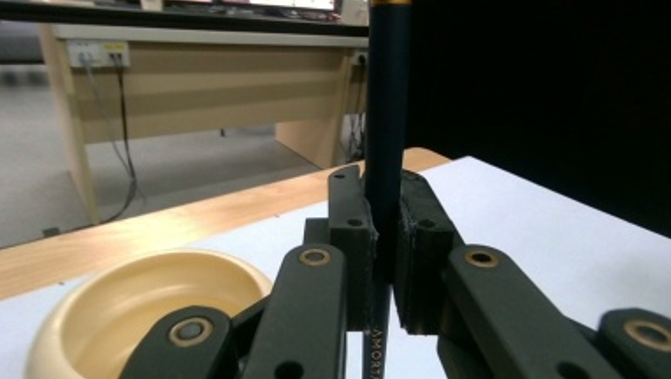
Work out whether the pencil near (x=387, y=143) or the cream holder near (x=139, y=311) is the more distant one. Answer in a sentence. Looking at the pencil near (x=387, y=143) and the cream holder near (x=139, y=311), the one further back is the cream holder.
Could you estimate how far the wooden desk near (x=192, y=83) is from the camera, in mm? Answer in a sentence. Measured from the camera, the wooden desk near (x=192, y=83) is 1520 mm away.
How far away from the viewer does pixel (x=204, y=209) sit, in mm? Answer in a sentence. In this image, the depth of pixel (x=204, y=209) is roughly 452 mm.
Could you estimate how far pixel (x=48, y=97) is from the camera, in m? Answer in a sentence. Relative to the camera, pixel (x=48, y=97) sits at a depth of 2.842 m.
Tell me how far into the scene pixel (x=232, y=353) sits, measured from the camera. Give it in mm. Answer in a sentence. The z-distance from the camera to pixel (x=232, y=353) is 60 mm.
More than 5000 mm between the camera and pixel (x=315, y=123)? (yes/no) No.
